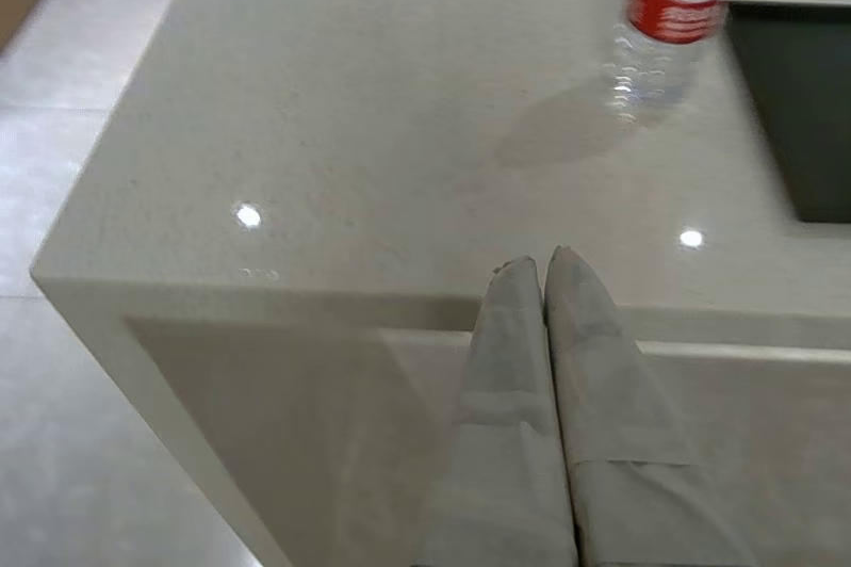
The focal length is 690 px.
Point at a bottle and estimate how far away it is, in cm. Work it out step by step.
Position in the image: (659, 48)
Endpoints: (626, 1), (719, 28)
Apparent size = √((719 - 626)² + (28 - 1)²) = 97 px
Real size ≈ 6.5 cm
Depth = focal length · real size / apparent size = 690 · 6.5 / 97 = 46.2 cm
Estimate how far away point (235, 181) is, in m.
0.45
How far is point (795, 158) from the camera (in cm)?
46.6
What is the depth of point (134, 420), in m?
1.33
